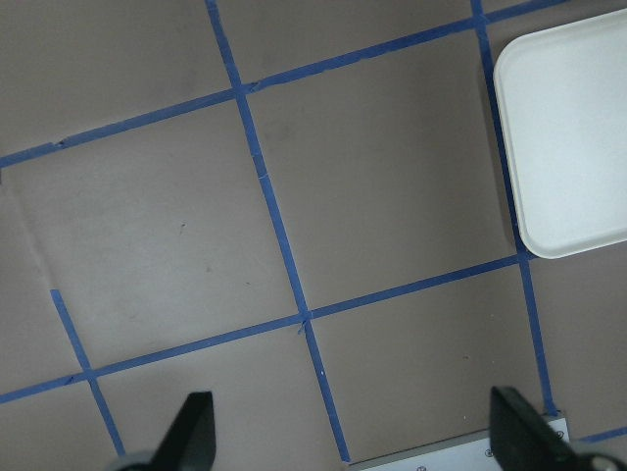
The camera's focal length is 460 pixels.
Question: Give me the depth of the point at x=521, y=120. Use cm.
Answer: 45.0 cm.

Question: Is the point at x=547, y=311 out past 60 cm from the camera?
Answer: No.

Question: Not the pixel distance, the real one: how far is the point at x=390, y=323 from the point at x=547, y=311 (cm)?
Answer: 17.2 cm.

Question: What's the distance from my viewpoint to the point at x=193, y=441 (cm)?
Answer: 12.1 cm.

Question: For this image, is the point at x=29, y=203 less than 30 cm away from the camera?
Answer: No.

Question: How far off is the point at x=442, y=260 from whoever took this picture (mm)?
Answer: 481 mm.

